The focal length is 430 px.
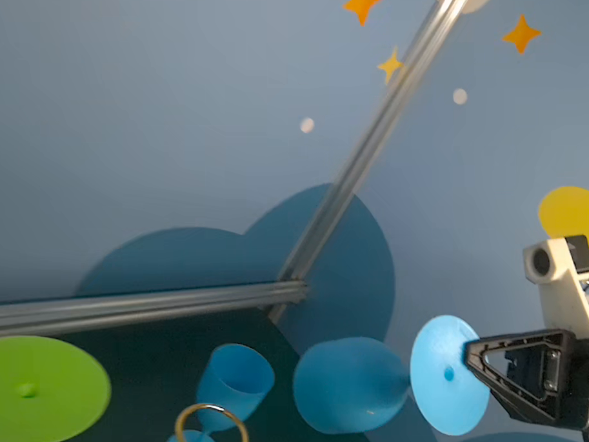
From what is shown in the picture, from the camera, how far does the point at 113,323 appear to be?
70.2cm

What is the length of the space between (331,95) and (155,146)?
0.944ft

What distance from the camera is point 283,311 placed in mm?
1035

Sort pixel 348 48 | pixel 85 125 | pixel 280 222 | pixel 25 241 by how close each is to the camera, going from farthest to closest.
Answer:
pixel 280 222, pixel 348 48, pixel 25 241, pixel 85 125

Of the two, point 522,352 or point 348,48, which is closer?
point 522,352

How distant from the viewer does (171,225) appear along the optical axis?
732 mm

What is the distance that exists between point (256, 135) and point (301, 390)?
1.397 feet

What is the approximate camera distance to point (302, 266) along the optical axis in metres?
0.987

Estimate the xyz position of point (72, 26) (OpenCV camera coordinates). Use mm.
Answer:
(-195, -165, 504)

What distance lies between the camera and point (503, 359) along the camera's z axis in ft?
0.929

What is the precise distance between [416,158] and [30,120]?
57.1 centimetres

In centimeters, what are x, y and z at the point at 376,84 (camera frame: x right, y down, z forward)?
(15.5, -22.6, 81.4)

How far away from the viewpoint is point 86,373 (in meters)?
0.305

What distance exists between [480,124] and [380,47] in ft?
0.693

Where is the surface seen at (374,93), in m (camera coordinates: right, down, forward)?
(0.154, -0.214, 0.824)

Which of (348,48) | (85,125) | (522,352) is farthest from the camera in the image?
(348,48)

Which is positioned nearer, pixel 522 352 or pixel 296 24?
pixel 522 352

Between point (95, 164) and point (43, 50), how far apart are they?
13.1cm

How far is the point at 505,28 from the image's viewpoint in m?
0.727

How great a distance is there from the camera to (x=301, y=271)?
99.1 cm

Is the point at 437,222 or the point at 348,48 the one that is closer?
the point at 348,48

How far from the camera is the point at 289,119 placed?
0.740 meters
